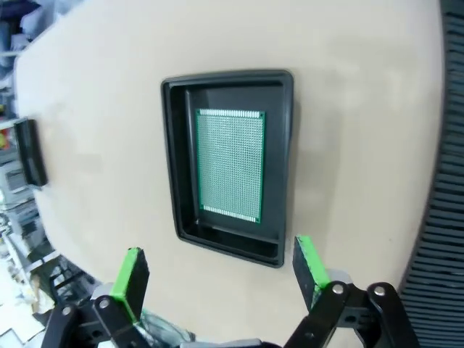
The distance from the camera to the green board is 28.1 cm.
